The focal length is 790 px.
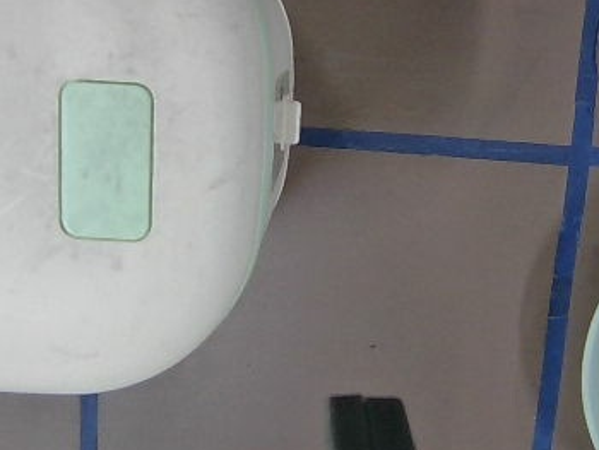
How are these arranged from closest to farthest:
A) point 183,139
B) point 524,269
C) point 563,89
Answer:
point 183,139, point 563,89, point 524,269

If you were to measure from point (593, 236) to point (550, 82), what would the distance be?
0.082 meters

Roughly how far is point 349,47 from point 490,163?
91mm

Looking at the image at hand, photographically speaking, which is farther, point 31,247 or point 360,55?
point 360,55

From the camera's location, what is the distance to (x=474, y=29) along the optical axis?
37.8cm

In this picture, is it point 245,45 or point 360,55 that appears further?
point 360,55

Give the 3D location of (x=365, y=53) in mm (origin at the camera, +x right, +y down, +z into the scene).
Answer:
(33, -85, 386)

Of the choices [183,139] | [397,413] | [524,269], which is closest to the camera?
[397,413]

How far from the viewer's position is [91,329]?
0.234 m

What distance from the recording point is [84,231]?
0.225 metres

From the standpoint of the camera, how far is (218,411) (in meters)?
0.445

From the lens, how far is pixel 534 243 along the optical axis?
0.404 meters

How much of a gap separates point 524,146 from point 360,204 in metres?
0.087

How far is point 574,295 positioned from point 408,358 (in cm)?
9.2

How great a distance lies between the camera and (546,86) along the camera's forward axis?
15.04 inches

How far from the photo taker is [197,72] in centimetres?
21.5

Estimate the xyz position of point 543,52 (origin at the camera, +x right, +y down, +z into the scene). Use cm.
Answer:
(11.9, -8.4, 37.8)

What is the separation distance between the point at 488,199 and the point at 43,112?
0.813ft

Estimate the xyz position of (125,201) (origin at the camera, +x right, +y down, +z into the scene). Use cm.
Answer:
(-4.8, -0.7, 22.2)

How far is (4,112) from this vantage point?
21.7 centimetres

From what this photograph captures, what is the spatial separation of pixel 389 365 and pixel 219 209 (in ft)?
0.744

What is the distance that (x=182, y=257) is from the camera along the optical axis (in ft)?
0.751
